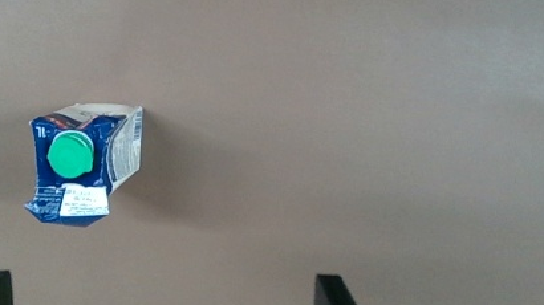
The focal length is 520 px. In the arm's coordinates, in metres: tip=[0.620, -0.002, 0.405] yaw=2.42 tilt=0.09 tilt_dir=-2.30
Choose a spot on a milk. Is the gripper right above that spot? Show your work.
Milk: at (82, 165)
Where the gripper would land: (189, 146)
Error right in the image ≈ -0.072 m
Error up in the image ≈ 0.011 m (as if seen from straight overhead; perspective puts the point's pixel below the landing spot)
Image right, in the arm's axes = (cos(yaw), sin(yaw)) = (cos(2.42), sin(2.42)) = (-0.751, 0.661)
Image up, in the arm's axes = (-sin(yaw), cos(yaw)) = (-0.661, -0.751)
Move = error right × image right + error up × image up = -0.072 × (-0.751, 0.661) + 0.011 × (-0.661, -0.751) = (0.047, -0.056) m
New position = tip + move = (0.620, -0.002) + (0.047, -0.056) = (0.667, -0.058) m
Distance to move = √(0.047² + (-0.056)²) = 0.073 m
Lined up (within 0.02 m)? 0.073 ≥ 0.02, so no
